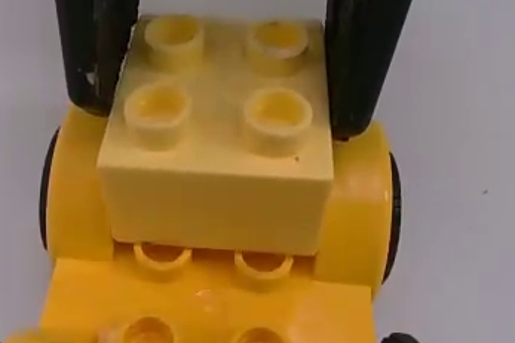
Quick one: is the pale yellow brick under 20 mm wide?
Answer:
nope
